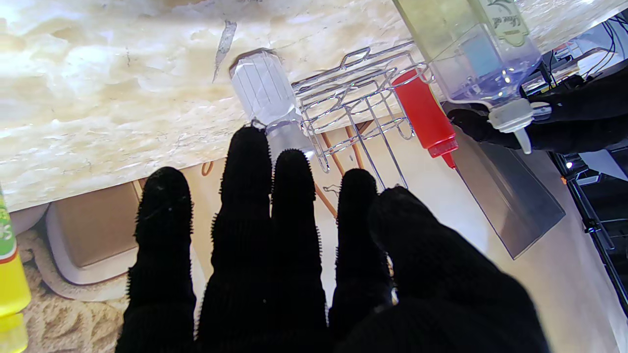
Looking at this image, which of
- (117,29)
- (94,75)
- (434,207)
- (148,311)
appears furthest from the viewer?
(434,207)

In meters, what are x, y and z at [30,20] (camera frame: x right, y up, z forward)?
(-0.123, 0.070, 0.117)

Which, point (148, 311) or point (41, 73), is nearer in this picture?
point (148, 311)

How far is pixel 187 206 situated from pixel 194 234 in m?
0.307

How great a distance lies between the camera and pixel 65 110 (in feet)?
0.593

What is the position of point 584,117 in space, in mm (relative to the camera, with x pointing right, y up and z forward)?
(220, 45, 205)

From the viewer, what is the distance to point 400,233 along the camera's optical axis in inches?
2.95

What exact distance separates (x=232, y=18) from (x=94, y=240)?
1.027ft

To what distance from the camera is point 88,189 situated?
1.060 feet

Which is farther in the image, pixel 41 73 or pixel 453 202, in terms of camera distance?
pixel 453 202

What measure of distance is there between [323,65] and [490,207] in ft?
2.157

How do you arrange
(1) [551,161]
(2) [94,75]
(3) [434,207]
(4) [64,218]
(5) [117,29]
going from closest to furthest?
(5) [117,29]
(2) [94,75]
(4) [64,218]
(3) [434,207]
(1) [551,161]

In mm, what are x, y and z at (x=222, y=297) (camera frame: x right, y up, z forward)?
(-21, -33, 72)

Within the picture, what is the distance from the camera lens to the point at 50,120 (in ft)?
0.604

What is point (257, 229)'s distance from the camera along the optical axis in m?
0.084

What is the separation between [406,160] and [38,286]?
0.656 m

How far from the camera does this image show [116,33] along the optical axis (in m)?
0.142

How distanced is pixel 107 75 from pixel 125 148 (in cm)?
12.0

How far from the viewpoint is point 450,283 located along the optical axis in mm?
60

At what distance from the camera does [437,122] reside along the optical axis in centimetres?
38.6

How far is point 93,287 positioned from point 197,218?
0.450ft

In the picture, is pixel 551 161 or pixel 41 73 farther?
pixel 551 161

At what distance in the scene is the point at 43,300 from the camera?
27.6 centimetres
